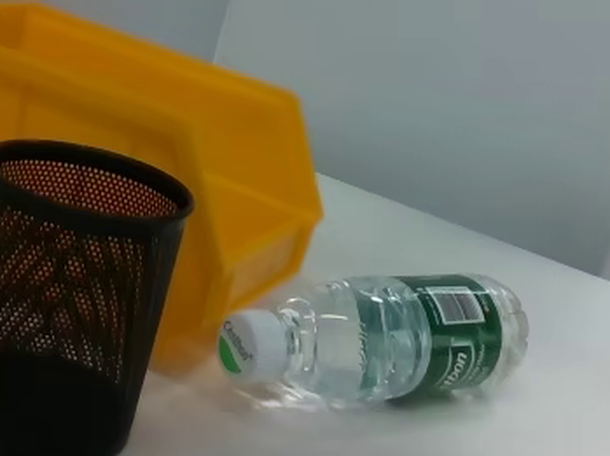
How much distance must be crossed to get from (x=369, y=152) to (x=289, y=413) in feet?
1.676

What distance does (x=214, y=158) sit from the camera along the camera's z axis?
60.4cm

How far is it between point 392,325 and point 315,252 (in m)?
0.224

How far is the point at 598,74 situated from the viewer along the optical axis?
0.930 metres

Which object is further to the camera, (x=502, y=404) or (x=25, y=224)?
(x=502, y=404)

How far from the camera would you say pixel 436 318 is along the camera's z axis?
52.6 cm

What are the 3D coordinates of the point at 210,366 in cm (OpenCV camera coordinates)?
(-4.6, 6.7, 52.1)

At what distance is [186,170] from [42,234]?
4.39 inches

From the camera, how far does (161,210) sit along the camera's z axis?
0.432m

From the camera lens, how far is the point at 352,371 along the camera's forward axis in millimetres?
496

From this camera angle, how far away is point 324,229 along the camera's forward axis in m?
0.784

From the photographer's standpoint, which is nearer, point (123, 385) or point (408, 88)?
point (123, 385)

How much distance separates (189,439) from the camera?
0.452m

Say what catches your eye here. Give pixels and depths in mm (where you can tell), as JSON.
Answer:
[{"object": "black mesh pen holder", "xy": [67, 327]}, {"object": "bottle", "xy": [381, 338], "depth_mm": 503}]

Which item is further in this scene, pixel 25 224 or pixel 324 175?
pixel 324 175

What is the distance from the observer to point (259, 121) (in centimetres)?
59.0

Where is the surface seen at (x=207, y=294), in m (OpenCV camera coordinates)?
(-0.044, 0.030, 0.481)

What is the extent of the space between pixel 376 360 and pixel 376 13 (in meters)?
0.516
